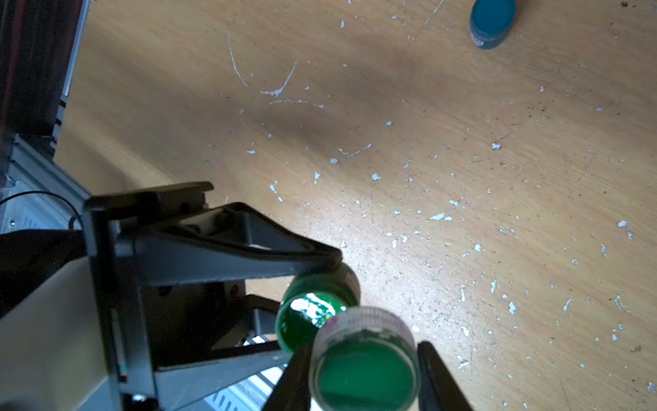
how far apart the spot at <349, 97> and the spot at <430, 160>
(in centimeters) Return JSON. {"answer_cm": 10.3}
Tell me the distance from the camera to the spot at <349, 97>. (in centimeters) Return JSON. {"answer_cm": 30.3}
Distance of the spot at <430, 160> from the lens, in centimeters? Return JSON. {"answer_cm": 28.0}
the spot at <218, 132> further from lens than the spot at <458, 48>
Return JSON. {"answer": true}
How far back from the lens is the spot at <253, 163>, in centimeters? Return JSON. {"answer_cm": 35.9}
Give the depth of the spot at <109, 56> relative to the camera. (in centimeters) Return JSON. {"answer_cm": 42.8}
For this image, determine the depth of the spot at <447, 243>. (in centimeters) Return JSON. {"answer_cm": 28.4}
